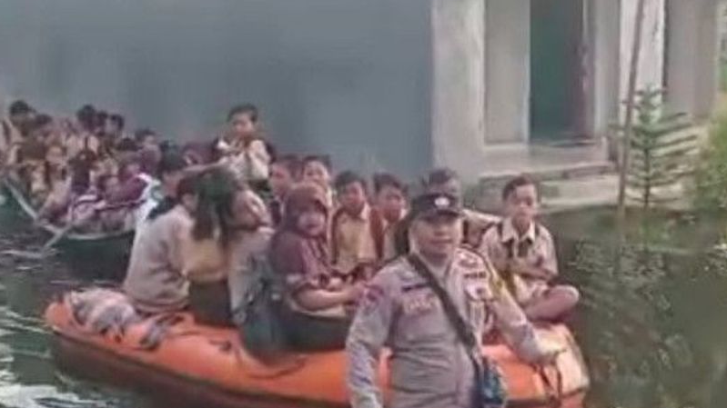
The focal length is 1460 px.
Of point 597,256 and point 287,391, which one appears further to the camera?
point 597,256

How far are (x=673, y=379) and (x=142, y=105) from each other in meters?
13.1

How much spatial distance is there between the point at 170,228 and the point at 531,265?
214cm

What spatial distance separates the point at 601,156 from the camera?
1645cm

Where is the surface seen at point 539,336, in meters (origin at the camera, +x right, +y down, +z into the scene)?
(0.88, 0.67, 7.38)

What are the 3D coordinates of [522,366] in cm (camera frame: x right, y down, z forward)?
(77, 79, 712)

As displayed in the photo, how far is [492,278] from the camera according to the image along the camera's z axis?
6.61 metres

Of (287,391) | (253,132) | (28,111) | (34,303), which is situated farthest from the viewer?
(28,111)

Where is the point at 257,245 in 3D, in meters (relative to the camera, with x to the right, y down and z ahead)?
(-0.58, 0.23, 7.97)

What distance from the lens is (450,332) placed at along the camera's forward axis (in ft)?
19.3

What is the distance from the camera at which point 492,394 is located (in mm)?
5970

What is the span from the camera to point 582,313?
10190mm

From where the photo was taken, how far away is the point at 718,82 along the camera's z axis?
20.2 metres

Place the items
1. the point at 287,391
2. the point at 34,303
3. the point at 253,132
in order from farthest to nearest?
the point at 253,132, the point at 34,303, the point at 287,391

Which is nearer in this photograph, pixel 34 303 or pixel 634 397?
pixel 634 397

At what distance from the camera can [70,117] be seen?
2195 centimetres

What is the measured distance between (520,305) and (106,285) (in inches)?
185

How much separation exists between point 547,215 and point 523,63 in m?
3.26

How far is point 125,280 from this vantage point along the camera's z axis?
10466 mm

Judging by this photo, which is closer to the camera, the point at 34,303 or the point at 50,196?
the point at 34,303

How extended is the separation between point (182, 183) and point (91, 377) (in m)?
1.29

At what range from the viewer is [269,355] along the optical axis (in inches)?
297

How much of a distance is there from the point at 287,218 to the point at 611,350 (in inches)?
105
